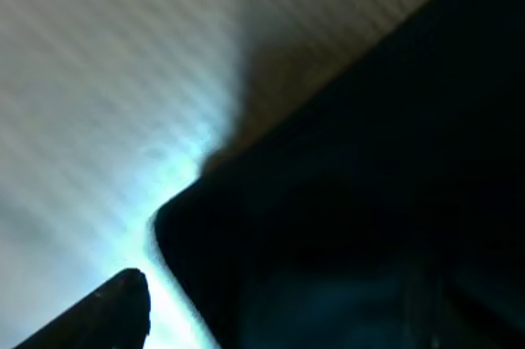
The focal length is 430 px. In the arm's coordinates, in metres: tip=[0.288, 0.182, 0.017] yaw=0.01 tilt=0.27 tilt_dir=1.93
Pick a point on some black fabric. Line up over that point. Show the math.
Black fabric: at (491, 152)
Where the gripper would land: (284, 234)
Gap right in the picture ≈ 0.054 m
Gap up in the picture ≈ 0.026 m
Picture right, in the arm's axes = (cos(yaw), sin(yaw)) = (cos(0.01), sin(0.01)) = (1.000, 0.010)
Picture up, in the arm's axes = (-sin(yaw), cos(yaw)) = (-0.010, 1.000)
Move = gap right × picture right + gap up × picture up = 0.054 × (1.000, 0.010) + 0.026 × (-0.010, 1.000) = (0.054, 0.027) m
Goal = tip + move = (0.288, 0.182) + (0.054, 0.027) = (0.342, 0.209) m
Length of the move = √(0.054² + 0.027²) = 0.060 m
Lined up to begin with (within 0.02 m)? 0.060 ≥ 0.02, so no
